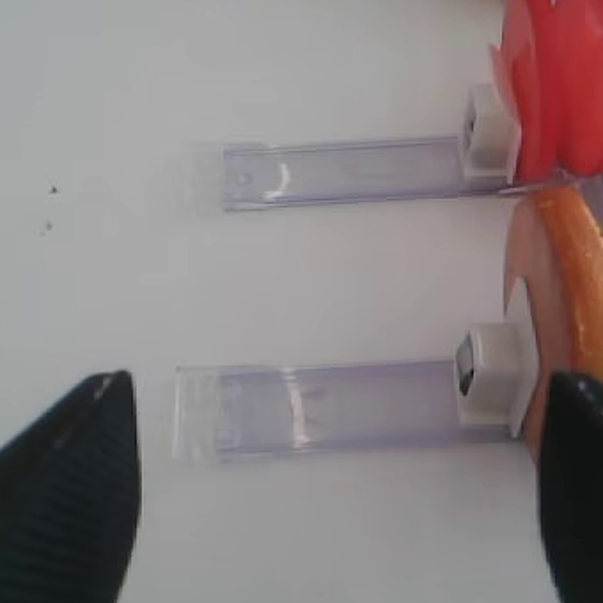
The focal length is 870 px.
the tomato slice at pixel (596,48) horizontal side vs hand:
right
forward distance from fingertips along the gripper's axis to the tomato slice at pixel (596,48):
22 centimeters
